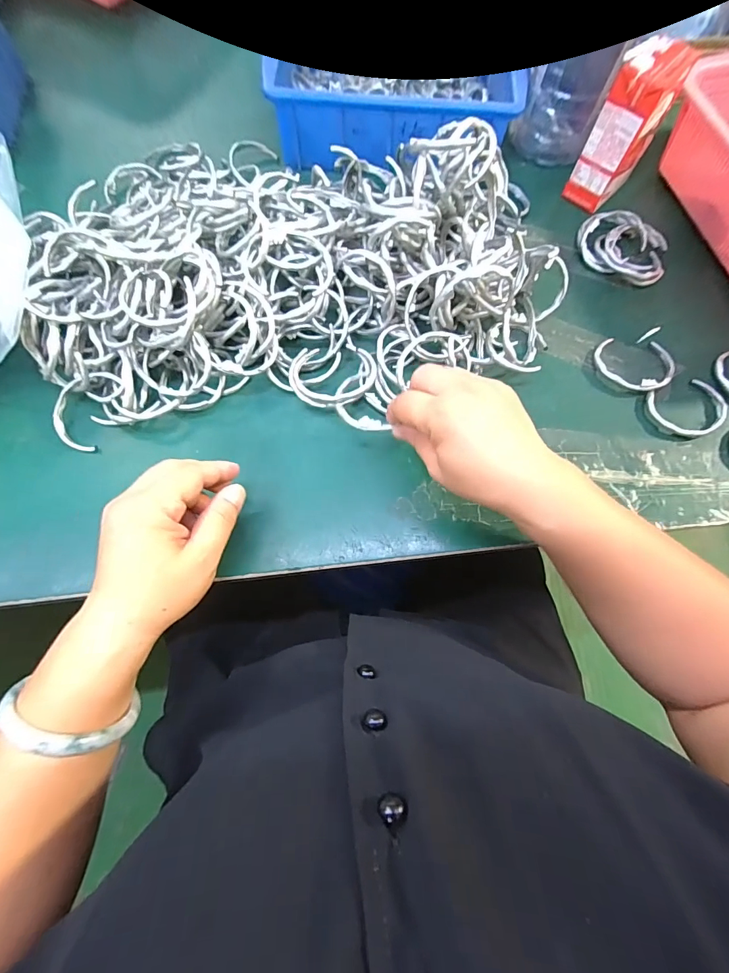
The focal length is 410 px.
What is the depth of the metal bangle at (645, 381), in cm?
36.8
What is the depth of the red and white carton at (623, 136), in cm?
38.6
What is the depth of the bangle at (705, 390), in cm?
35.7
